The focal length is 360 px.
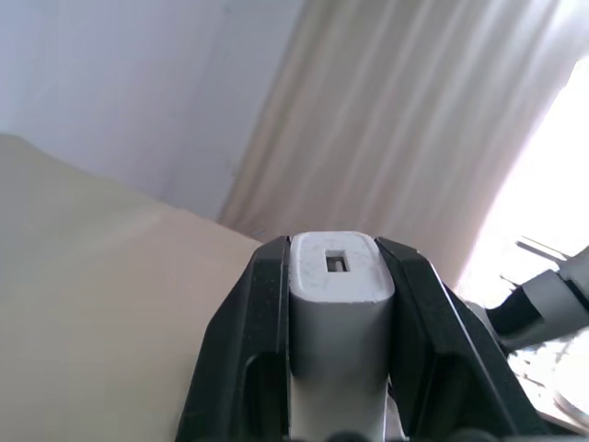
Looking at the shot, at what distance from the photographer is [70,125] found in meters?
0.901

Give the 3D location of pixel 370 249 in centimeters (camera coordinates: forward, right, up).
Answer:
(8.6, 1.8, -0.6)

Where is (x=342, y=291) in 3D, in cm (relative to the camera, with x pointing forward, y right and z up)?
(7.2, 1.0, -1.4)

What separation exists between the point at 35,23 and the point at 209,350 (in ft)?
3.181

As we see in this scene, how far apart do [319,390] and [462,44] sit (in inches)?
50.05

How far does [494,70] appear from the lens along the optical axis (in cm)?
109.1

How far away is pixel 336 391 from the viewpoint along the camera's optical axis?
78mm

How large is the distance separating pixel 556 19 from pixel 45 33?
1346 mm

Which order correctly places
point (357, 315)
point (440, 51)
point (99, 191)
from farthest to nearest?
point (440, 51)
point (99, 191)
point (357, 315)

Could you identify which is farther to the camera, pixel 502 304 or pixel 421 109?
pixel 421 109

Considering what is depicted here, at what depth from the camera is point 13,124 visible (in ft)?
2.567

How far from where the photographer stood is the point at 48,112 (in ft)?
2.736

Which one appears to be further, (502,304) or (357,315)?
(502,304)

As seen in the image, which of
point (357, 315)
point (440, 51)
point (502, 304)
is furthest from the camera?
point (440, 51)

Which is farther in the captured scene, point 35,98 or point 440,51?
point 440,51

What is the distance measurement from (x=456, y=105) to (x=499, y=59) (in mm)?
178

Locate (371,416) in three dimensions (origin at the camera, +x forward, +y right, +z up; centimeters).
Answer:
(8.2, 1.7, -4.4)

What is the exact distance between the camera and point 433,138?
1.135 m

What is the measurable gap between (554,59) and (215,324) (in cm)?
137.8

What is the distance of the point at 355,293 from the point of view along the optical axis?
7.2cm

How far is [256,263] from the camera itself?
3.06 inches

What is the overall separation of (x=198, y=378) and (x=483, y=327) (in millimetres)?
49

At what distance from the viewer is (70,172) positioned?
2.635ft
